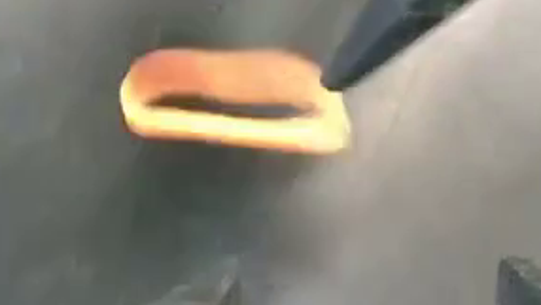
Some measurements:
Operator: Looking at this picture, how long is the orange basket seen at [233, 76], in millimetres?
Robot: Looks like 73 mm.
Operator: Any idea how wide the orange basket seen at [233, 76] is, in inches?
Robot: Around 1.2 in, I'd say.
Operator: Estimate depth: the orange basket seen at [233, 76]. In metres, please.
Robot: 0.204 m.
